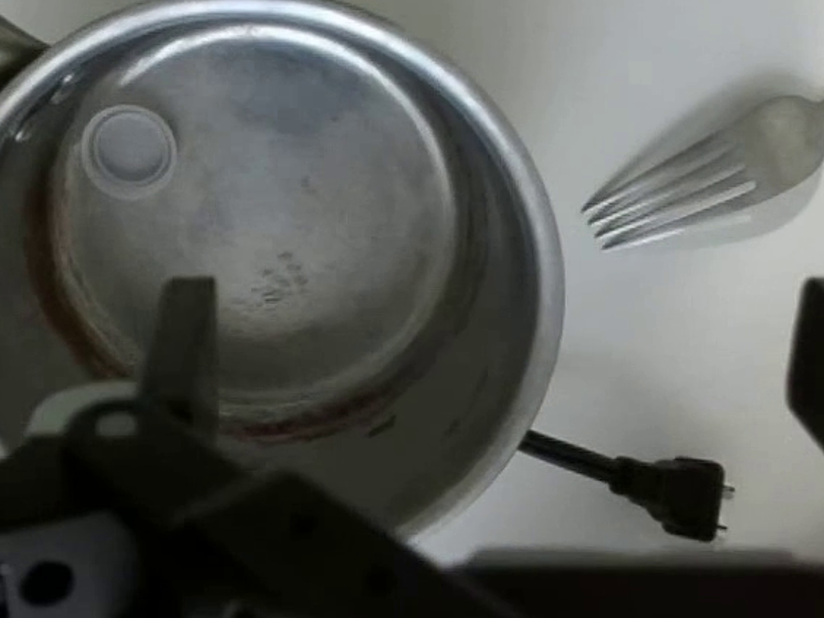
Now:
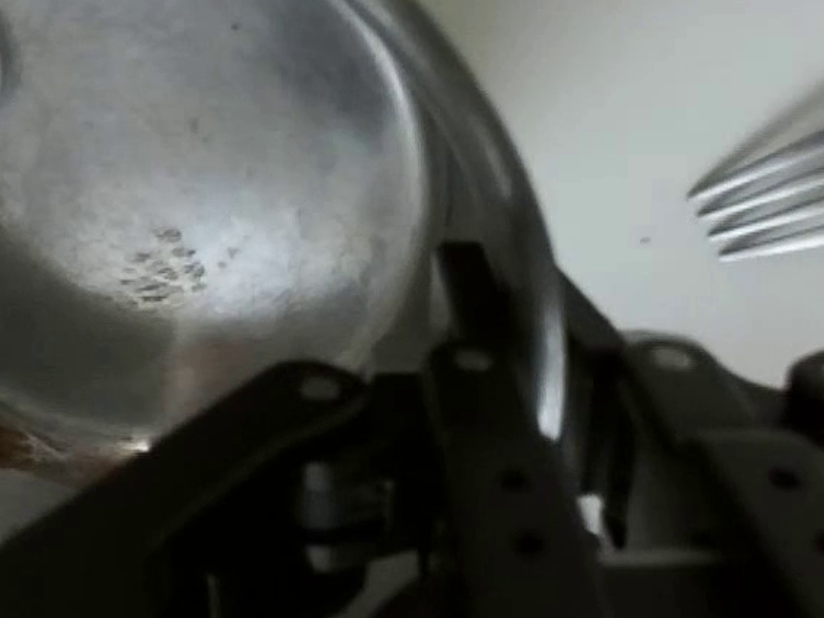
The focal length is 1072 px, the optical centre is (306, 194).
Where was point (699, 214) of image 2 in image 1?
[589, 222]
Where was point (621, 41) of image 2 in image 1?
[536, 113]
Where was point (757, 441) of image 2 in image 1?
on the gripper
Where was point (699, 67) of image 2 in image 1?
[583, 128]
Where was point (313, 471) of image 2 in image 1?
on the gripper
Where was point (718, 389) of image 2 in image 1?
on the gripper
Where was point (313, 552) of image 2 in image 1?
on the gripper
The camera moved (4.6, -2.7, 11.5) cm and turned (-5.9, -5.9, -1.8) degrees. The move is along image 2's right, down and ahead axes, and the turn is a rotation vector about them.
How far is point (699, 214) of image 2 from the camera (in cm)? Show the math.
In image 1: (589, 222)
Lens distortion: small
Without the rotation = (589, 222) rotated by (5.9, 5.9, 1.8) degrees = (712, 121)
Disparity in y = 121 - 214 = -93 px
Pixels from centre = 121 - 194 = -73 px
Depth = (focal length * move down - pixels from centre * move ahead) / disparity = (1072 * (-2.7) - (-73) * 11.5) / (-93) = (-2894.4 - (-839.5)) / (-93) = -2054.9 / (-93) = 22.1 cm
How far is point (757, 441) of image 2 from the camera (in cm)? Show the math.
In image 1: it moves with the camera, so can't triangulate
Estimated depth ≈ 10.3 cm
